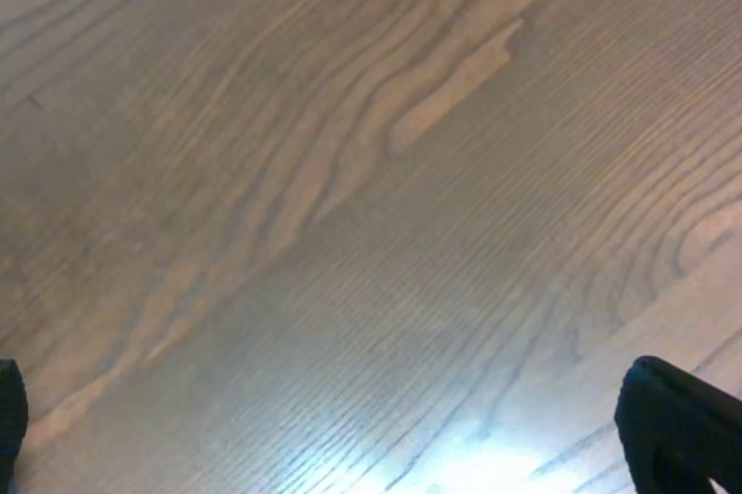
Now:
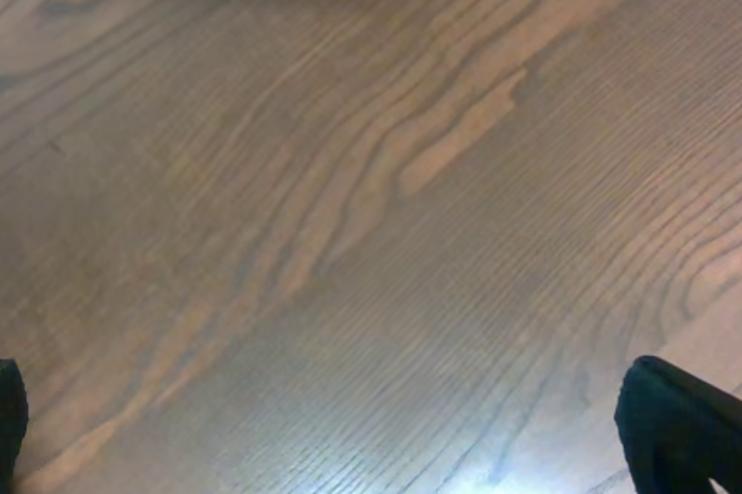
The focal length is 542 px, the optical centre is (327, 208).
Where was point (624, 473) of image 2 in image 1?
[612, 426]
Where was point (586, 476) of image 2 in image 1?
[575, 429]
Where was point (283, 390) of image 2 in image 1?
[273, 347]
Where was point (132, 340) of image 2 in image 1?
[119, 298]
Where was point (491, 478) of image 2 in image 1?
[481, 432]
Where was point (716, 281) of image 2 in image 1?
[709, 237]
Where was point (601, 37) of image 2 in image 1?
out of view
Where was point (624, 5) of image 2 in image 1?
out of view
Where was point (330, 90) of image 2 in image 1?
[319, 42]
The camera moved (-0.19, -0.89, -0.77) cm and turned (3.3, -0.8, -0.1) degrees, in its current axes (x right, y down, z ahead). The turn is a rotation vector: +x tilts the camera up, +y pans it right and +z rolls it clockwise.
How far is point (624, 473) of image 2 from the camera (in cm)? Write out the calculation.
In image 1: (612, 426)
Lens distortion: small
Without the rotation = (612, 426) rotated by (-3.3, 0.8, 0.1) degrees = (629, 466)
Parallax in y = 466 - 473 = -7 px, too small to triangulate
Estimated depth ~ 34.2 cm
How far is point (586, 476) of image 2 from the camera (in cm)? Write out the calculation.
In image 1: (575, 429)
Lens distortion: small
Without the rotation = (575, 429) rotated by (-3.3, 0.8, 0.1) degrees = (590, 468)
Parallax in y = 468 - 476 = -8 px, too small to triangulate
Estimated depth ~ 34.4 cm
